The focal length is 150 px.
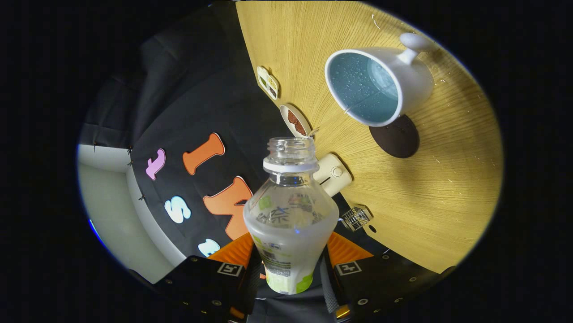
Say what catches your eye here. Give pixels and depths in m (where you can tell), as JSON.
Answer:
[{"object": "clear plastic bottle", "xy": [290, 215]}, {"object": "wooden table", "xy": [447, 188]}, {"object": "cream box", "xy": [333, 174], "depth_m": 0.390}, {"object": "white cup", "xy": [380, 83]}, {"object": "divided plate", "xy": [267, 82], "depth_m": 0.455}, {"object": "dark round coaster", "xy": [396, 138], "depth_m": 0.177}]

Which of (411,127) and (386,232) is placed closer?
(411,127)

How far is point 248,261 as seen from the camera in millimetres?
80

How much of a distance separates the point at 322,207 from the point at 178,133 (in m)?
1.006

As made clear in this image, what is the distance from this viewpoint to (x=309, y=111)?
0.396m

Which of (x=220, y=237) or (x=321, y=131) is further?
(x=220, y=237)

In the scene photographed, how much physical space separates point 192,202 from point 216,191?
203 mm

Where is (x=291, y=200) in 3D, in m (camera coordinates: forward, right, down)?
(0.083, 0.001, 0.022)

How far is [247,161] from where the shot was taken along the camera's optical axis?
2.303 feet

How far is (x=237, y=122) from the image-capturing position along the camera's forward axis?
71.2 cm

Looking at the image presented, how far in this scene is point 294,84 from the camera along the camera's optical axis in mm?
344

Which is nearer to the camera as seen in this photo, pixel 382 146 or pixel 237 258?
pixel 237 258

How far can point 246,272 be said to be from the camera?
67 mm

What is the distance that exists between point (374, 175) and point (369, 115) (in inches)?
9.84

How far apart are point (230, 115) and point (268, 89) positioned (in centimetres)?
30.9

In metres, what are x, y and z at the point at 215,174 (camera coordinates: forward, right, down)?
(0.700, -0.388, 0.042)

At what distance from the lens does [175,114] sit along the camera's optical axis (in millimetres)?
716

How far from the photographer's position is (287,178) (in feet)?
0.277
